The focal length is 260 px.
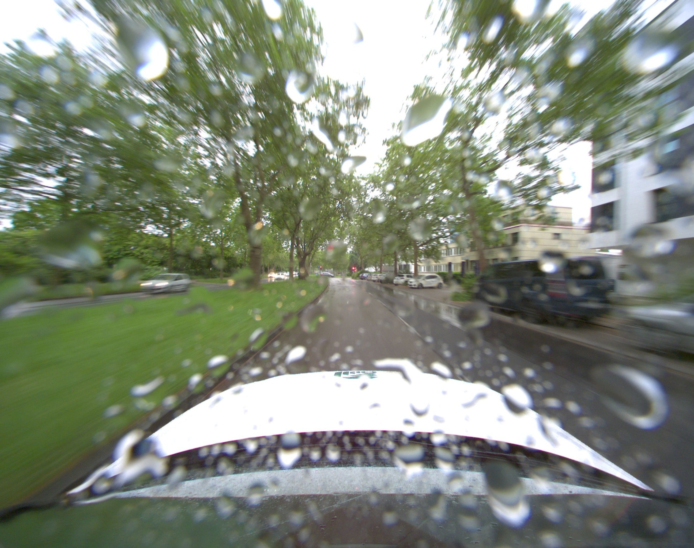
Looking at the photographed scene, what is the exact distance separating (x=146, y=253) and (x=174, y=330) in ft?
135

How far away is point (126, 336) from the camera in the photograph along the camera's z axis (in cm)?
451

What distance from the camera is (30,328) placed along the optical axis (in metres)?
4.88

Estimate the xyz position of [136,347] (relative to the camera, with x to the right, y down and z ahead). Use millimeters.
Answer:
(-3325, 1140, 4012)

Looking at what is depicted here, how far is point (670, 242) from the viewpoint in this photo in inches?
703

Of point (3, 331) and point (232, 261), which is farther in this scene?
point (232, 261)

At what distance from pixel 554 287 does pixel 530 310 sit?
1213 mm

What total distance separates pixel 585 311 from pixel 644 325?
2067 mm

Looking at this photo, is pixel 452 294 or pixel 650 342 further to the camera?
pixel 452 294

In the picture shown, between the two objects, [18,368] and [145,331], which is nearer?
[18,368]

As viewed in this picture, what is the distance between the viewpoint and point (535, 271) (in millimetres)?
7870

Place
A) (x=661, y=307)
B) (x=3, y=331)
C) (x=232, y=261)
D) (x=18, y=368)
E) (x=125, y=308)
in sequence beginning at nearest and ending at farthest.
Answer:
(x=18, y=368)
(x=3, y=331)
(x=661, y=307)
(x=125, y=308)
(x=232, y=261)

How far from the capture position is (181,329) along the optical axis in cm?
498

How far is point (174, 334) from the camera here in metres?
4.61

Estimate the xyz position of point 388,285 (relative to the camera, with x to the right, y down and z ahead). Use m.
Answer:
(4.16, 1.44, 29.85)

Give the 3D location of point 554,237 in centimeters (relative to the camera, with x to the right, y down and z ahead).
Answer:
(2316, -391, 2969)

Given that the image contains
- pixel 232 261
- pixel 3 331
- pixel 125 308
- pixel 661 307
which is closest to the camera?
pixel 3 331

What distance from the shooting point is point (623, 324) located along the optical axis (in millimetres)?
5418

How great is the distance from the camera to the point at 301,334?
6.61 m

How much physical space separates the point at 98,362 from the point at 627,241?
2677 cm

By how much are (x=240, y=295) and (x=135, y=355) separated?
7254 mm

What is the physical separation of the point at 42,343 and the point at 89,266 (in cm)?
3132

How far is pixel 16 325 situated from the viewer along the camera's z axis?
5014 millimetres
